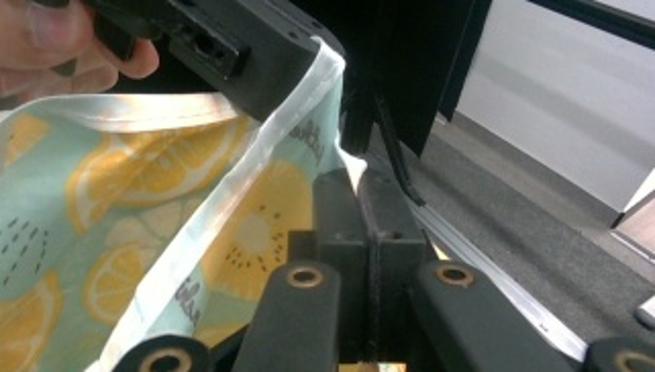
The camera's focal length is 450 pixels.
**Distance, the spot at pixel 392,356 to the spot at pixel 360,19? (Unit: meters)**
1.46

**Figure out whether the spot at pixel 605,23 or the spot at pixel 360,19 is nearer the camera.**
spot at pixel 605,23

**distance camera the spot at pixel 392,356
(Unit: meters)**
0.08

